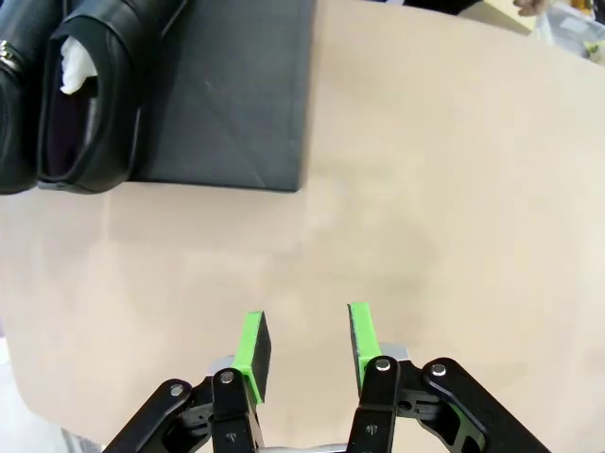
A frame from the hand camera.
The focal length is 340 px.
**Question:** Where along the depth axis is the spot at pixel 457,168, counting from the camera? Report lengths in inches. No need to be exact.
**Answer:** about 13 inches

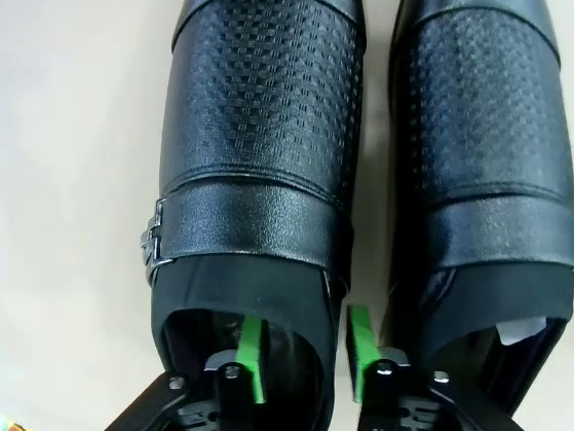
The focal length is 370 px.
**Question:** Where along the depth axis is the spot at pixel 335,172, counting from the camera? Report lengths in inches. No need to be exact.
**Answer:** about 5 inches

